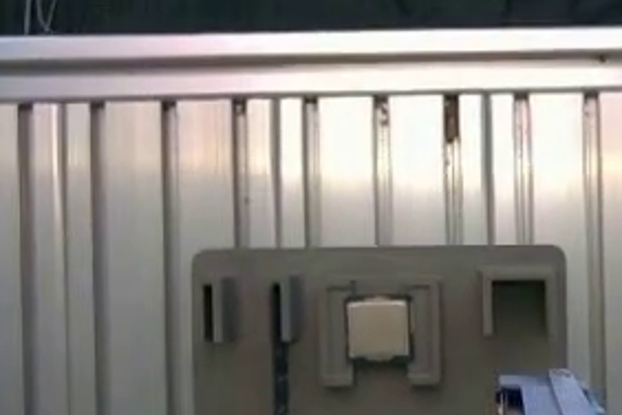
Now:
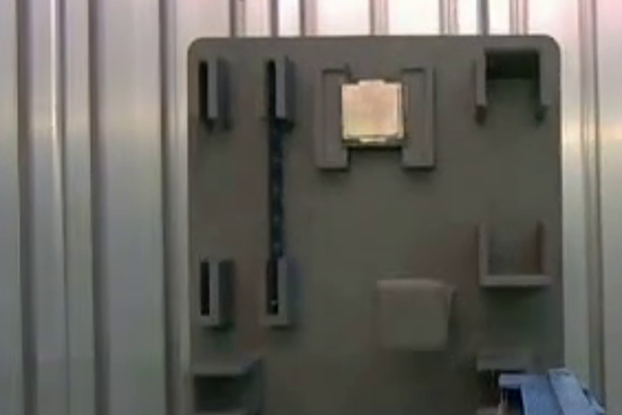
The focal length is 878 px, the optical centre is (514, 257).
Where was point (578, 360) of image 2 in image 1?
out of view
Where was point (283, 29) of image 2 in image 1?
[287, 239]
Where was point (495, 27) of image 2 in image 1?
[500, 236]
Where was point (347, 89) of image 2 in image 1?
[353, 307]
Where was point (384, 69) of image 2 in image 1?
[390, 285]
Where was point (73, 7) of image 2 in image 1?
[76, 217]
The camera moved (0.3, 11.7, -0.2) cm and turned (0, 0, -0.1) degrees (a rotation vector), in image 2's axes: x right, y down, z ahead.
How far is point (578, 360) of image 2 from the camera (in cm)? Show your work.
Match in image 1: out of view, so can't triangulate
Estimated depth ≈ 49.5 cm
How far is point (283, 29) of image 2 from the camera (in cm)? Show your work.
Match in image 1: (287, 239)
Lens distortion: small
Corrected for the turn = (287, 239) rotated by (0, 0, 0.1) degrees = (287, 239)
Parallax in y = 239 - 29 = 210 px
Pixels from centre = 239 - 257 = -18 px
Depth = (focal length · move down - pixels from centre · move ahead) / parallax = (878 · 11.7 - (-18) · (-0.2)) / 210 = (10272.6 - 3.6) / 210 = 10269 / 210 = 48.9 cm
